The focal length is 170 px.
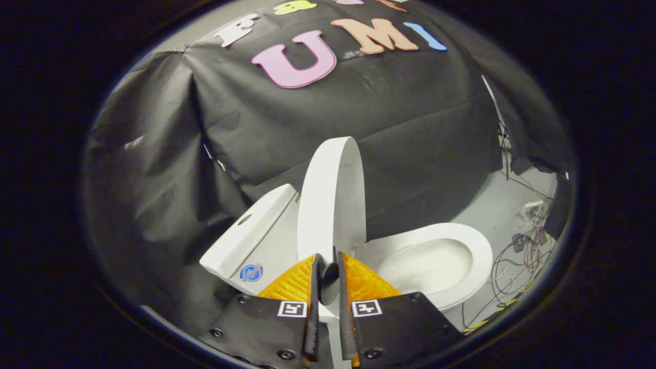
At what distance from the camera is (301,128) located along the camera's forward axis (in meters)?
0.58

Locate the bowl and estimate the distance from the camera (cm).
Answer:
(427, 267), 41.4 cm

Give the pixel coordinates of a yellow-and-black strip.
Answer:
(492, 313)

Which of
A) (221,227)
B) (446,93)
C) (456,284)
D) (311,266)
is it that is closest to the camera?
(311,266)

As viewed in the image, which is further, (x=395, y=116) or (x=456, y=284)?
(x=395, y=116)

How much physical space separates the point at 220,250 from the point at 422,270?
54.8 centimetres

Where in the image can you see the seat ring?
[473, 241]

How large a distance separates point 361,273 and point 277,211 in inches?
12.38

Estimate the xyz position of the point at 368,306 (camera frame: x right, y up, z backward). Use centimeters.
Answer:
(1.8, -6.5, -6.2)

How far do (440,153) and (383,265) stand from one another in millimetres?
577

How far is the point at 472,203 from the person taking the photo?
2.543 feet

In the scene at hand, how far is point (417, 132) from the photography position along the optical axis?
1.895ft

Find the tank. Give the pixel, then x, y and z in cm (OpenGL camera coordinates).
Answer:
[245, 235], at (-16.3, -9.5, -27.4)

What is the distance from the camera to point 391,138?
1.941 ft

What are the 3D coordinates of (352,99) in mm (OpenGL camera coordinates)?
(74, 386, -529)

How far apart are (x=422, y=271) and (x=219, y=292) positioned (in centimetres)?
62.2

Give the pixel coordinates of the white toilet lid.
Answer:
[332, 199]

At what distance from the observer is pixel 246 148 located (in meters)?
0.59

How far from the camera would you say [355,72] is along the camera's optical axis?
0.47 meters

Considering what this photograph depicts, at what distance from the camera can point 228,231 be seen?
0.35m

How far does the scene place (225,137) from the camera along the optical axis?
557 mm

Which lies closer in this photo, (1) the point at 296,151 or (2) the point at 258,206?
(2) the point at 258,206
